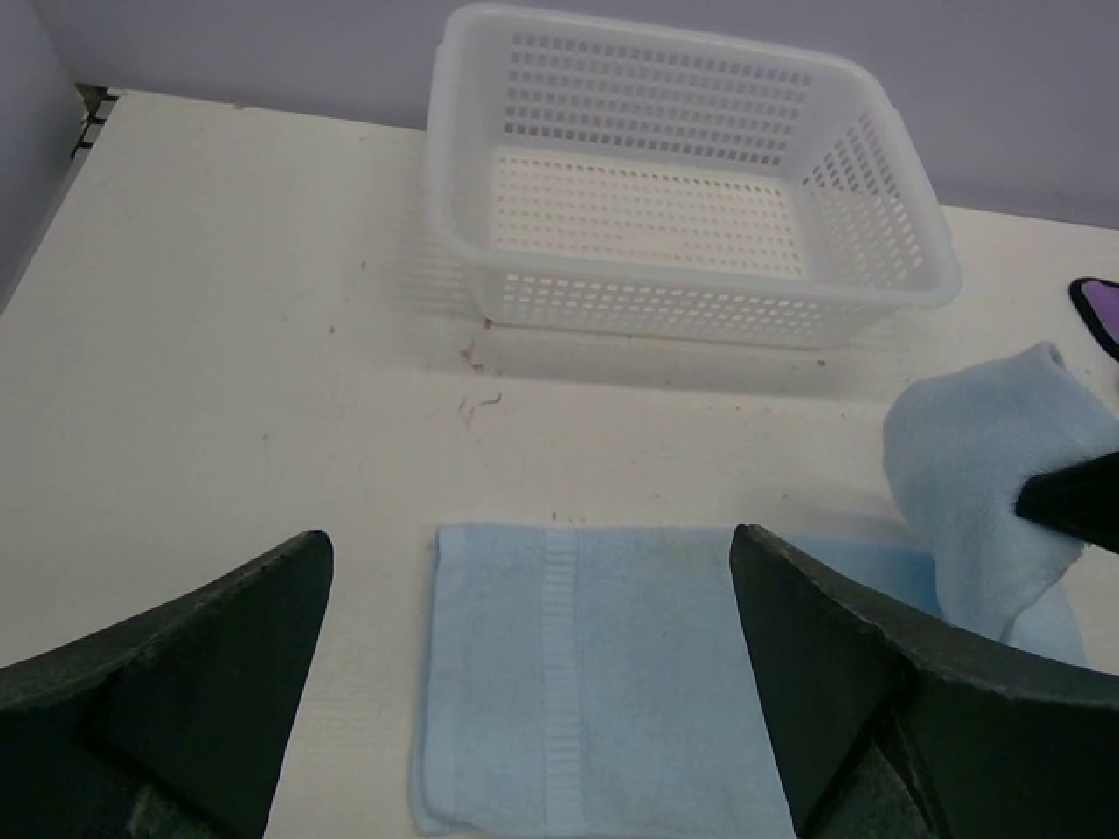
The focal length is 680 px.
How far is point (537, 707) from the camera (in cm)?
36.0
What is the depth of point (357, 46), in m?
0.539
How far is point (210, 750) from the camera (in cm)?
9.5
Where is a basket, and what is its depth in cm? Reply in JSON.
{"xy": [635, 179], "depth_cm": 58.9}
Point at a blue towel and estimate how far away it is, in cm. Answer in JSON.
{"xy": [591, 708], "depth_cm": 36.4}
